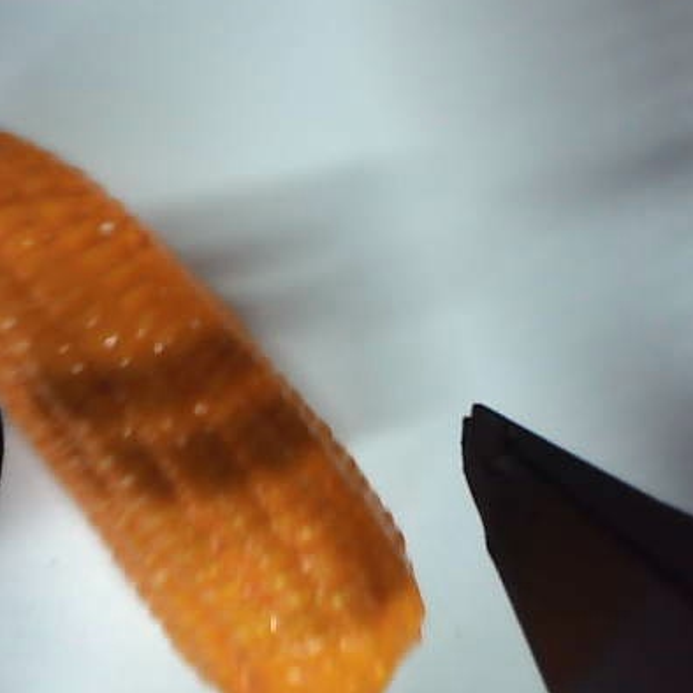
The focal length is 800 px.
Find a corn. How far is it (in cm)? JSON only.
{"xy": [241, 519], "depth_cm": 14.1}
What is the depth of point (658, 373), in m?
0.240
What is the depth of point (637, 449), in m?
0.236
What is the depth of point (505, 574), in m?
0.119
